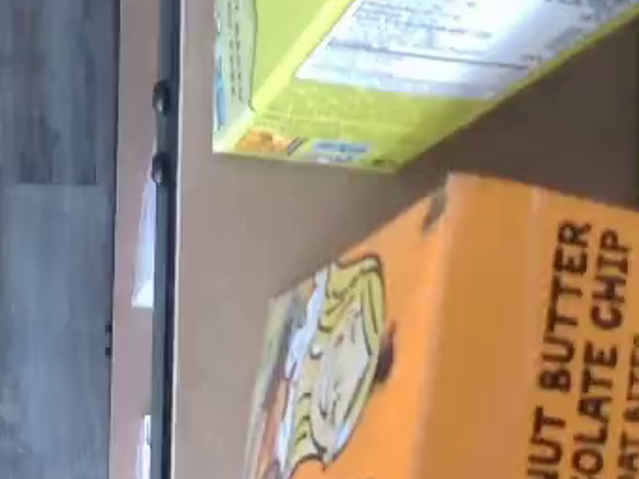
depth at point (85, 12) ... 105.0 cm.
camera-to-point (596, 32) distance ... 19.9 cm.
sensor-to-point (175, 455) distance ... 28.4 cm.
